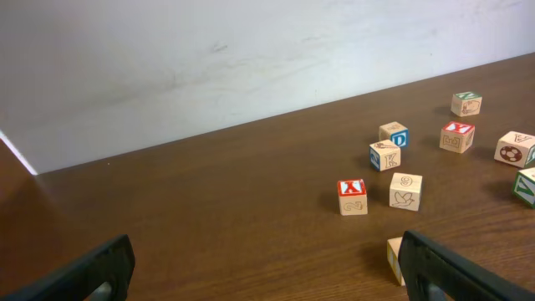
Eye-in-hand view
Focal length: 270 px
If one person said the pale block at pixel (515,147) is left of the red-faced cube at pixel (352,195) and another said the red-faced cube at pixel (352,195) is left of the pale block at pixel (515,147), which claim would be wrong, the first claim or the second claim?
The first claim.

If a tool sweeps the red-faced cube at pixel (352,195) rightward in the camera image, does the red-faced cube at pixel (352,195) get closer to the pale block at pixel (515,147)?
Yes.

If objects were handed over in order from the top of the image to the bottom, which of the red-faced cube at pixel (352,195) or the pale block at pixel (515,147) would be handed over last?
The red-faced cube.

